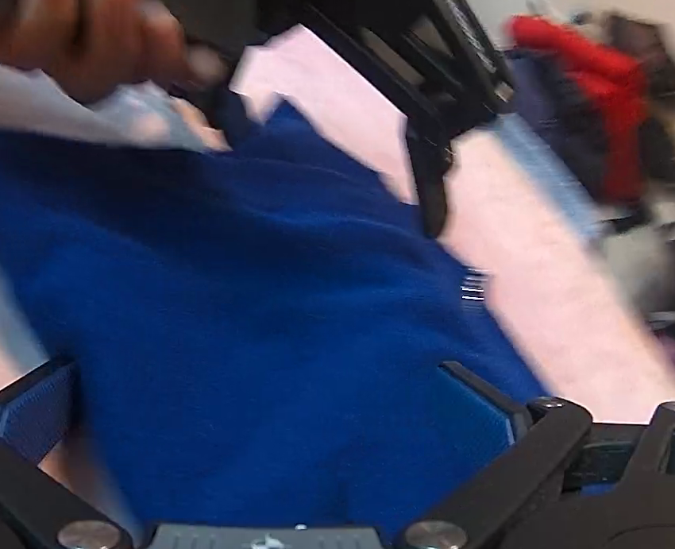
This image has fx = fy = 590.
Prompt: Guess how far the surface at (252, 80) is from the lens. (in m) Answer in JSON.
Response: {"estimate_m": 0.392}

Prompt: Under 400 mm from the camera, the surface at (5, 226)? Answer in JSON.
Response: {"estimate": true}

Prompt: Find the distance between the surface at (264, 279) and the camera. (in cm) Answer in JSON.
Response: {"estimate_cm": 23.4}

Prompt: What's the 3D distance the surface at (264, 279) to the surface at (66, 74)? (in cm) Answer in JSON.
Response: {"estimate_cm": 11.3}

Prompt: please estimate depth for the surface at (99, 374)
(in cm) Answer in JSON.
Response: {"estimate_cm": 16.4}

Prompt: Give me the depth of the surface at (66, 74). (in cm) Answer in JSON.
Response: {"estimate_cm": 15.1}

